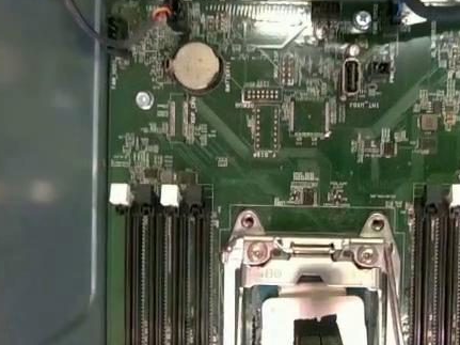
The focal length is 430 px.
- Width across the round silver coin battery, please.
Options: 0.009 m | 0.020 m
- 0.020 m
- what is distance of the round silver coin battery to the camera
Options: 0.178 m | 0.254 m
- 0.178 m
